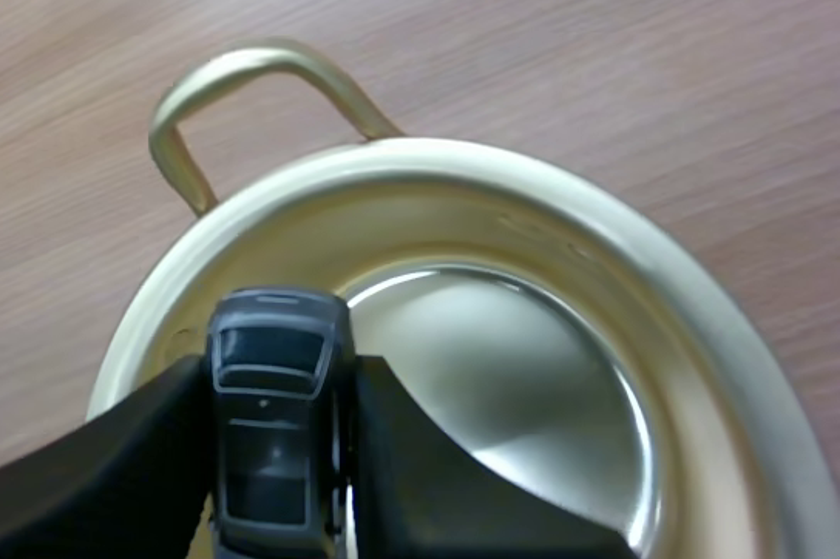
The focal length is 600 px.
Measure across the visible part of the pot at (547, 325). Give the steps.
Actual size ~ 13.6 cm
Edges: (190, 229), (798, 402)
Size in pixels = sqrt((798 - 190)**2 + (402 - 229)**2) = 632 px
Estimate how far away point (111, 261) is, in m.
0.256
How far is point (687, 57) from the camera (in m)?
0.188
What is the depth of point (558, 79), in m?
0.202
